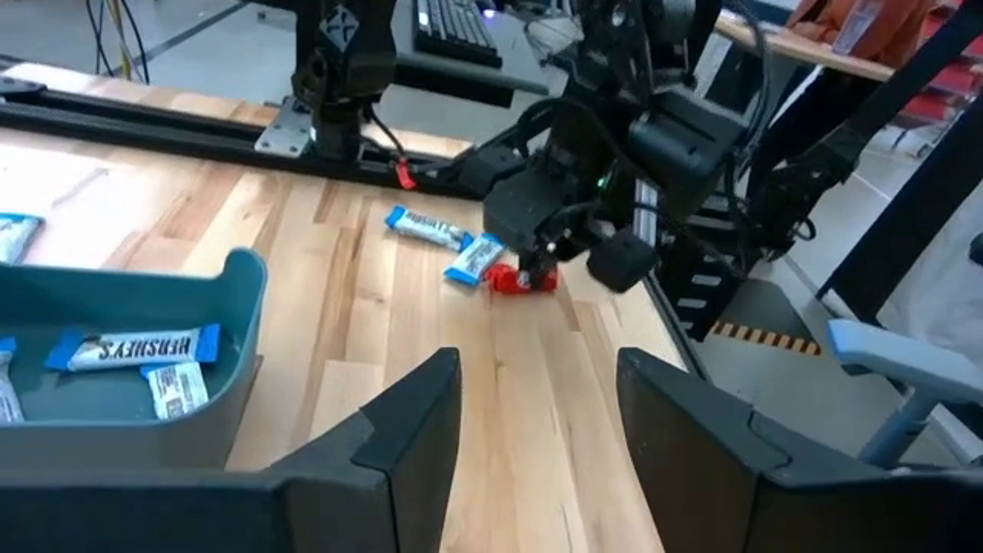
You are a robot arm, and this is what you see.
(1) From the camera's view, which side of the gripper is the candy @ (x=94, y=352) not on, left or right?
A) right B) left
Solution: A
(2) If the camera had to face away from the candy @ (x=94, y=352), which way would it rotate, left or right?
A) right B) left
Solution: A
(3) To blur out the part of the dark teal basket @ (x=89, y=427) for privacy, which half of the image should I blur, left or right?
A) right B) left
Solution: B
